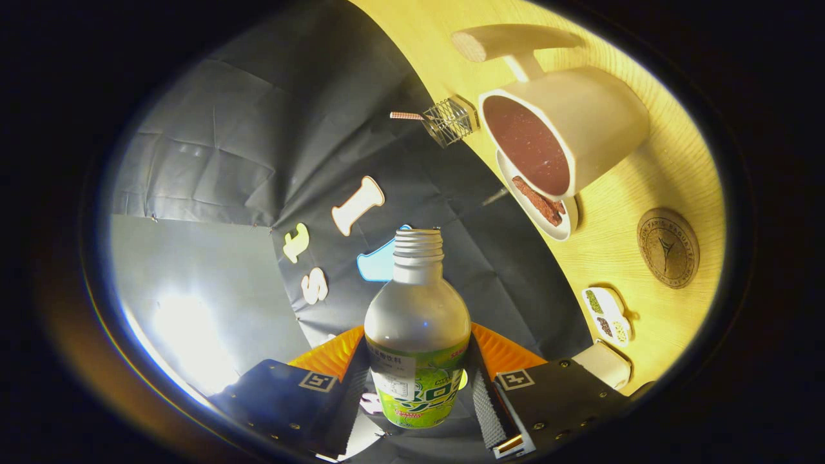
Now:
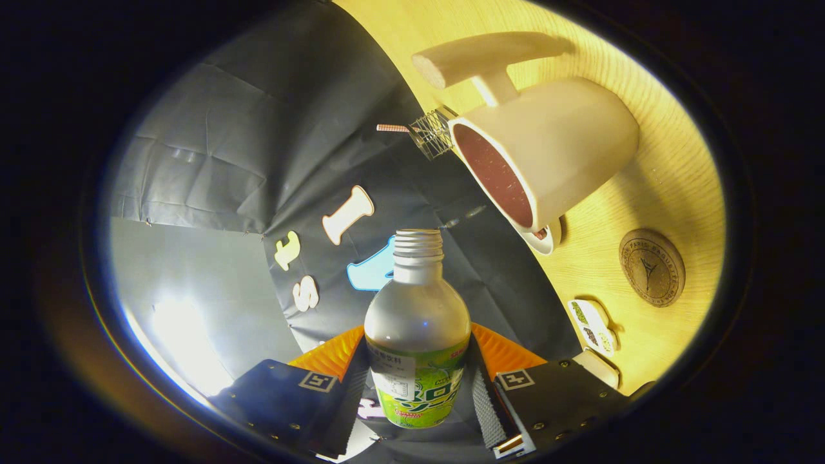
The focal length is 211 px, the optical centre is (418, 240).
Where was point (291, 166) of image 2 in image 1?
[299, 158]
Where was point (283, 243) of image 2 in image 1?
[292, 236]
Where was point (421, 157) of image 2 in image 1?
[431, 147]
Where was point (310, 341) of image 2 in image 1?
[318, 335]
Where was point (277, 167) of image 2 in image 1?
[286, 158]
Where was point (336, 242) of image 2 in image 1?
[346, 233]
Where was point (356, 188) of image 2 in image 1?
[366, 178]
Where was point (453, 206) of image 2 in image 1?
[464, 196]
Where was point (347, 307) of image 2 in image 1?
[357, 298]
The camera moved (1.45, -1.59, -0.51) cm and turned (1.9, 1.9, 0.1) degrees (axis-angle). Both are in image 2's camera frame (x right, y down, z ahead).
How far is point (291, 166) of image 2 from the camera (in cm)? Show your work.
In image 1: (299, 158)
Lens distortion: too large to triangulate
Depth: about 86.8 cm
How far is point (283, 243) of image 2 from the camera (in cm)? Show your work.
In image 1: (292, 236)
Lens distortion: too large to triangulate
Depth: about 106.1 cm
